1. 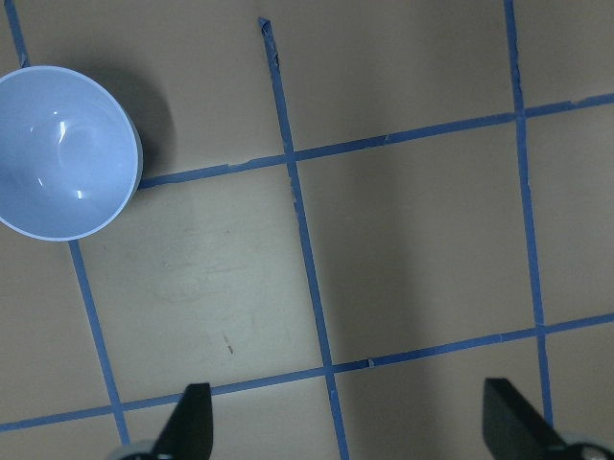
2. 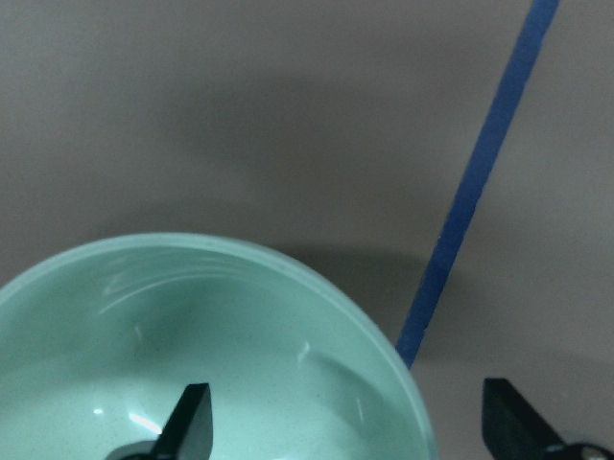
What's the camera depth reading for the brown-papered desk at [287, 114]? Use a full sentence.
In camera coordinates, the brown-papered desk at [287, 114] has a depth of 0.17 m.
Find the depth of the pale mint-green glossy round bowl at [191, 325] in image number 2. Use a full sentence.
Relative to the camera, the pale mint-green glossy round bowl at [191, 325] in image number 2 sits at a depth of 0.18 m.
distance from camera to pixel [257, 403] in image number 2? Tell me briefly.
The depth of pixel [257, 403] in image number 2 is 0.19 m.
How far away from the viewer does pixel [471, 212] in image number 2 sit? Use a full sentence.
Pixel [471, 212] in image number 2 is at a depth of 0.18 m.
